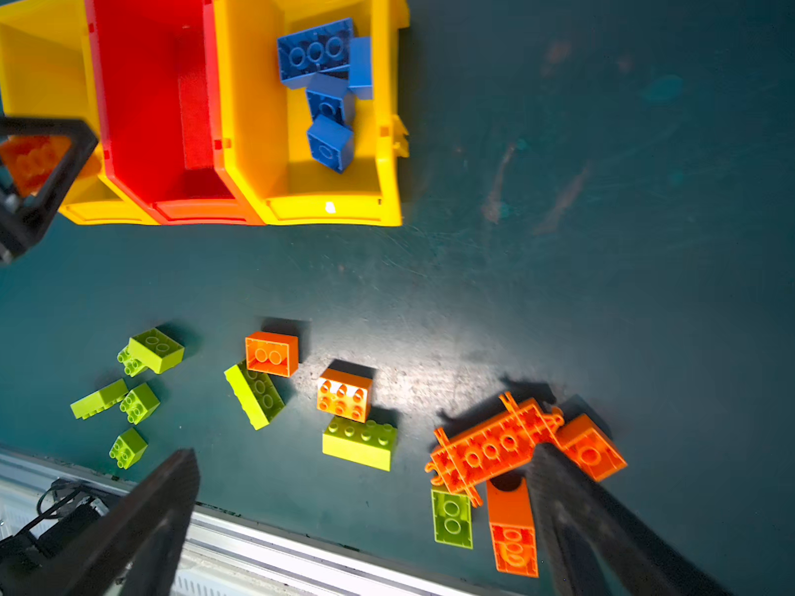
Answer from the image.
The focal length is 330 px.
(1) Horizontally, relative to the red plastic bin at 148,48, is the orange brick at 271,348 left or right in the picture?
Solution: right
(2) The yellow plastic bin at 251,90 won't move. To reach it, does the lime brick at 251,383 go up or down in the image?
Solution: up
(3) Ignoring horizontal offset, is the red plastic bin at 148,48 down or up from the orange brick at 271,348 in the frame?
Solution: up
(4) Is the orange brick at 271,348 too wide relative to a 1.3 in gripper opening?
Solution: Yes
(5) Toward which side of the image, left or right, must the lime brick at 251,383 move to be horizontally centred?
Solution: right
